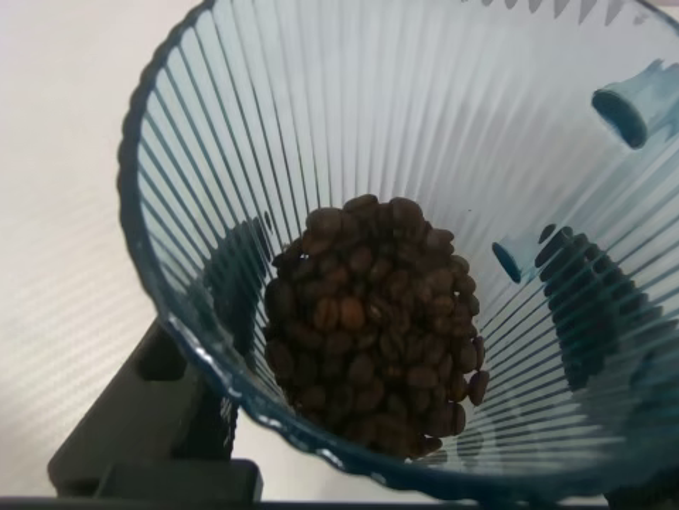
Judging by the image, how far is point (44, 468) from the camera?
152 millimetres

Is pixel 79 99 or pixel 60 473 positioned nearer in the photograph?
pixel 60 473

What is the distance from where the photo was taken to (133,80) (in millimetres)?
208

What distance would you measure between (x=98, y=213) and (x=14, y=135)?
0.051 m

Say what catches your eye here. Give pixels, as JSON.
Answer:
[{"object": "cup", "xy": [456, 242]}]

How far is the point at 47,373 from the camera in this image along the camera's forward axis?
0.533ft

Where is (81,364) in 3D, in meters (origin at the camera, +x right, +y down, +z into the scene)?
(-0.090, 0.038, 0.164)

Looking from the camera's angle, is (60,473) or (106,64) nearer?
(60,473)

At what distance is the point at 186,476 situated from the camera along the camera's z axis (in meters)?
0.063

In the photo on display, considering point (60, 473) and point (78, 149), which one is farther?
point (78, 149)

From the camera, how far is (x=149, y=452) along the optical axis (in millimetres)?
67

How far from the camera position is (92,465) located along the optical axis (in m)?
0.065

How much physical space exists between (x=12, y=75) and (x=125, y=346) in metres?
0.132

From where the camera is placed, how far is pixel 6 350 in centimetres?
16.4

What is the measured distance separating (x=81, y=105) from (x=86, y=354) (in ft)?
0.352

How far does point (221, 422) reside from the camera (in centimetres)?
8.4

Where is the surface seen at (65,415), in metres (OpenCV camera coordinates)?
(-0.092, 0.054, 0.158)
